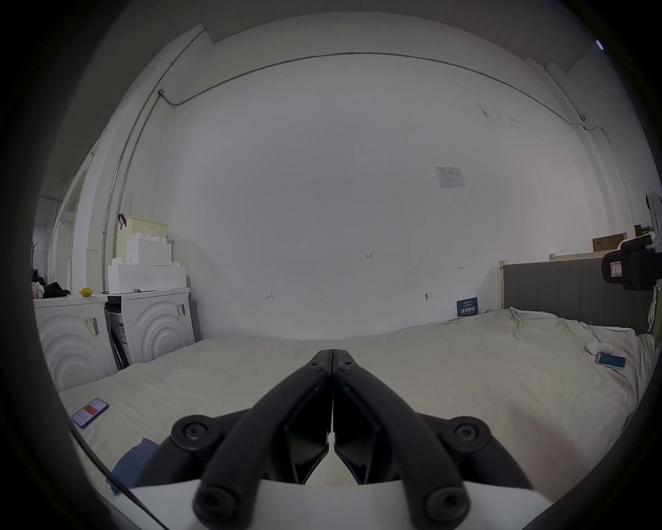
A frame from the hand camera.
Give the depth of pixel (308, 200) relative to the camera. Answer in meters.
It's 1.21 metres away.
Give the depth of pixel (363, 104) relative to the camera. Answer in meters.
It's 1.21 metres away.
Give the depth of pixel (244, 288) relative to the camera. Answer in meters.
It's 1.22 metres away.
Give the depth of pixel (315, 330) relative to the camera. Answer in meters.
It's 1.17 metres away.
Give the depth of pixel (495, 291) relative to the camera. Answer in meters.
It's 1.08 metres away.
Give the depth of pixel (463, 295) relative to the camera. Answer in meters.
It's 1.10 metres away.
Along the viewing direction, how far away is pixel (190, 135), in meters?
1.35 metres.
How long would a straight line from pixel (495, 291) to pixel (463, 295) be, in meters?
About 0.30 metres apart.
